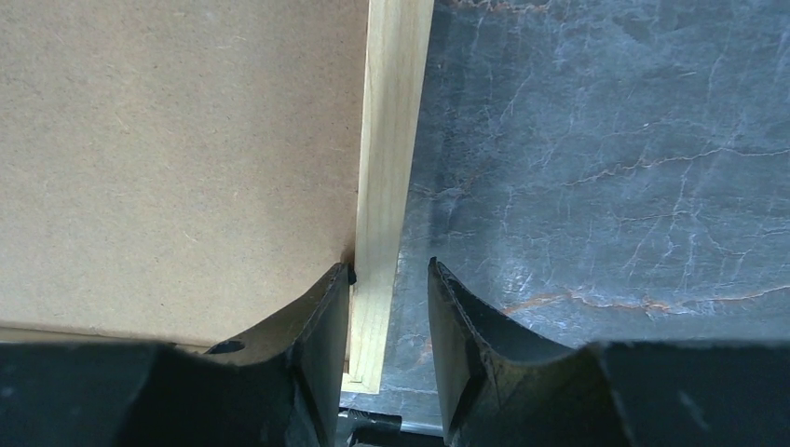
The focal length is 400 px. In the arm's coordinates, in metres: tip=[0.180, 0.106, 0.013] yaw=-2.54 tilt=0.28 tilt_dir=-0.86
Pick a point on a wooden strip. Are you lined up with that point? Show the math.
Wooden strip: at (390, 64)
Spot straight below the gripper: (388, 266)
Offset right in the image ≈ 0.001 m
Offset up in the image ≈ 0.072 m
Image right, in the arm's axes = (cos(yaw), sin(yaw)) = (cos(-2.54), sin(-2.54)) = (-0.824, -0.566)
Image up, in the arm's axes = (-sin(yaw), cos(yaw)) = (0.566, -0.824)
Move = offset right · image right + offset up · image up = 0.001 · (-0.824, -0.566) + 0.072 · (0.566, -0.824) = (0.040, -0.060) m
Goal = tip + move = (0.180, 0.106) + (0.040, -0.060) = (0.220, 0.046) m
Length of the move = √(0.040² + (-0.060)²) = 0.072 m
Lined up (within 0.02 m)? 0.072 ≥ 0.02, so no
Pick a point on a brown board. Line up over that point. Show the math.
Brown board: at (182, 102)
Spot straight below the gripper: (388, 266)
Offset right in the image ≈ -0.061 m
Offset up in the image ≈ 0.061 m
Image right, in the arm's axes = (cos(yaw), sin(yaw)) = (cos(-2.54), sin(-2.54)) = (-0.824, -0.566)
Image up, in the arm's axes = (-sin(yaw), cos(yaw)) = (0.566, -0.824)
Move = offset right · image right + offset up · image up = -0.061 · (-0.824, -0.566) + 0.061 · (0.566, -0.824) = (0.085, -0.016) m
Goal = tip + move = (0.180, 0.106) + (0.085, -0.016) = (0.265, 0.090) m
Length of the move = √(0.085² + (-0.016)²) = 0.086 m
Lined up before the move (within 0.02 m)? 0.086 ≥ 0.02, so no
